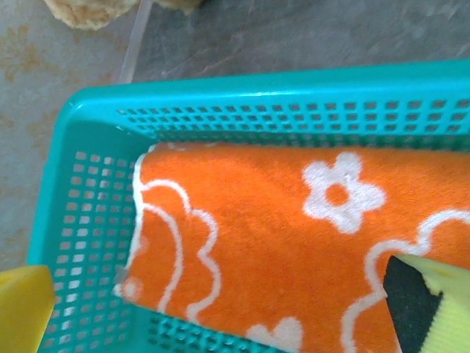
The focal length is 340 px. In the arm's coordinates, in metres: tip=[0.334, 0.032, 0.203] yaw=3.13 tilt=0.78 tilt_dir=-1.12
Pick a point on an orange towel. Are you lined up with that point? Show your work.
Orange towel: at (285, 234)
Spot straight below the gripper: (306, 245)
Gap right in the picture: about -0.014 m
Gap up in the picture: about 0.008 m
Picture right, in the arm's axes = (cos(yaw), sin(yaw)) = (cos(3.13), sin(3.13)) = (-1.000, 0.012)
Picture up, in the arm's axes = (-sin(yaw), cos(yaw)) = (-0.012, -1.000)
Move = gap right * picture right + gap up * picture up = -0.014 * (-1.000, 0.012) + 0.008 * (-0.012, -1.000) = (0.014, -0.008) m
Goal = tip + move = (0.334, 0.032) + (0.014, -0.008) = (0.348, 0.024) m
Length of the move = sqrt(0.014^2 + (-0.008)^2) = 0.016 m
Lined up (within 0.02 m)? 0.016 < 0.02, so yes
